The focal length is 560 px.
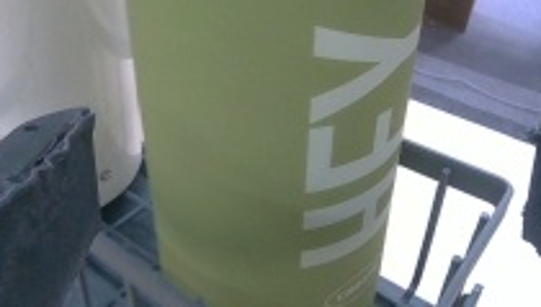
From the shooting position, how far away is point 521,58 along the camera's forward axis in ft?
6.008

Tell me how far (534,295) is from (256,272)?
0.594 feet

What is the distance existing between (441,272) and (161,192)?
0.178 meters

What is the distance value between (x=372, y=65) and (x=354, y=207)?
3.8 cm

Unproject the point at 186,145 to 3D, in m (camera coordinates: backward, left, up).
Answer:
(-0.127, 0.019, 0.002)

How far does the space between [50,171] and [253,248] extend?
67 mm

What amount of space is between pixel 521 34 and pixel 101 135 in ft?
6.676

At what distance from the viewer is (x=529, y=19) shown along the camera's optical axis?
2.056 metres

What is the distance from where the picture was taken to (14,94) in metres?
0.182

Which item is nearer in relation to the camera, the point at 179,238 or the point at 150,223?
the point at 179,238

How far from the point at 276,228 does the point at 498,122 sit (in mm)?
1560

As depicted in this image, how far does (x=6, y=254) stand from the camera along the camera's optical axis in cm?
7.0

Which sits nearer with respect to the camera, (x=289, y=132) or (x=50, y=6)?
(x=289, y=132)

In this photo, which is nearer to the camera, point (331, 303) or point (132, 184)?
point (331, 303)

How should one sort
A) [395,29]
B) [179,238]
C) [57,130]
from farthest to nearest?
[179,238]
[395,29]
[57,130]

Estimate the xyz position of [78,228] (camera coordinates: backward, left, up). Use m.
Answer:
(-0.090, 0.031, -0.012)

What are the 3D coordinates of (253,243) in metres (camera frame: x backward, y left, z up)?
(-0.136, 0.004, -0.021)

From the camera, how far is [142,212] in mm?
240

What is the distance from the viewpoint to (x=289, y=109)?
0.371 ft

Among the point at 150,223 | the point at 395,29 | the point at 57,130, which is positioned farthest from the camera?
the point at 150,223

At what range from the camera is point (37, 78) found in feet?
0.593

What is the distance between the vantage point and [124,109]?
21.3 cm

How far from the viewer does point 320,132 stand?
0.118 metres
